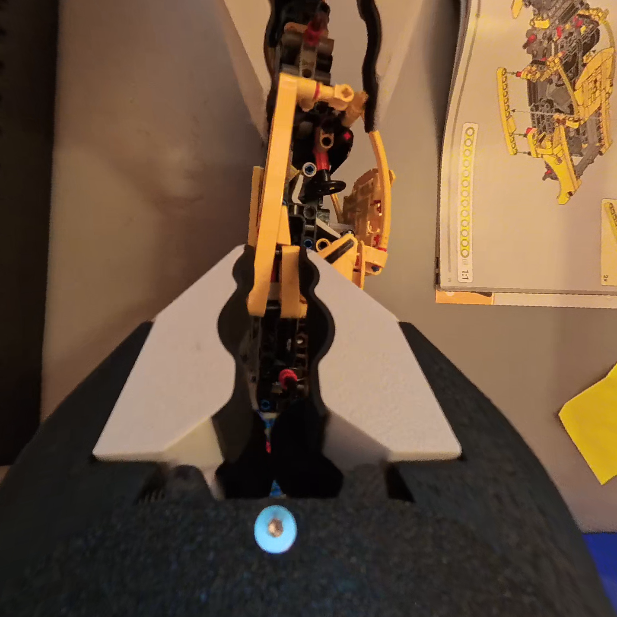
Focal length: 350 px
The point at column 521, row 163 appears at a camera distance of 29.5 centimetres.
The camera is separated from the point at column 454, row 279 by 29.0 centimetres.
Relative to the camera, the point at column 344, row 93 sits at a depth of 15.2 centimetres.
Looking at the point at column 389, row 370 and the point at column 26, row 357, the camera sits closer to the point at column 389, row 370.
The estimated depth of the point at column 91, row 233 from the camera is 23.8 centimetres.
